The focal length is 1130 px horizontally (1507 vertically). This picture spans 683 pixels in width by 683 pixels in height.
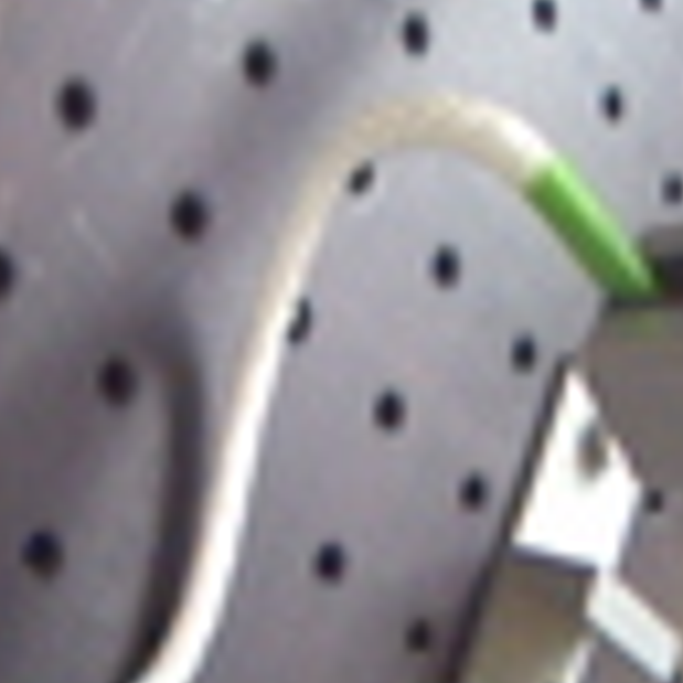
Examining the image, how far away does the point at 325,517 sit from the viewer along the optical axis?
0.205 meters

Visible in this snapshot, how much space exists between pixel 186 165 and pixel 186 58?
0.045 ft

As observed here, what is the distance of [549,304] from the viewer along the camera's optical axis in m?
0.233

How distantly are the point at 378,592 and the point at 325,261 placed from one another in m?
0.048

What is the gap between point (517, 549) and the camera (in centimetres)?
22.3

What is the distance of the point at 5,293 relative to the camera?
0.575 feet

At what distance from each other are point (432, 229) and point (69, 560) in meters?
0.084

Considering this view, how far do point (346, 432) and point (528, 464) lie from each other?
0.148 ft

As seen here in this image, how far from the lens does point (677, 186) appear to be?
0.848 ft

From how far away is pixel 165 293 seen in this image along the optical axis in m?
0.187

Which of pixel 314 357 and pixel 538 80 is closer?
pixel 314 357

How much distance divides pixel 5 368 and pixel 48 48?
0.039 m

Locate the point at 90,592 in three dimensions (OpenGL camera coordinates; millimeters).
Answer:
(-41, -31, -181)

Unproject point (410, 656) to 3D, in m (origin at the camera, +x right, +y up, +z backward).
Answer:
(0.013, -0.046, -0.216)

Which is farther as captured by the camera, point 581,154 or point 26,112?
point 581,154

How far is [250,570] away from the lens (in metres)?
0.197

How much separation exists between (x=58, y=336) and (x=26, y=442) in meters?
0.014

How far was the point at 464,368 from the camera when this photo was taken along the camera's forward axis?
221 mm

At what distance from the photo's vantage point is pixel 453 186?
0.219 meters

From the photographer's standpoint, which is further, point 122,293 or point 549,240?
point 549,240

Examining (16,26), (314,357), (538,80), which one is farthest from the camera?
(538,80)

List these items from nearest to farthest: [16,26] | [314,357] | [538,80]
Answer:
1. [16,26]
2. [314,357]
3. [538,80]

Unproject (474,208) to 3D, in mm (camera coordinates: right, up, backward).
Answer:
(26, 20, -222)
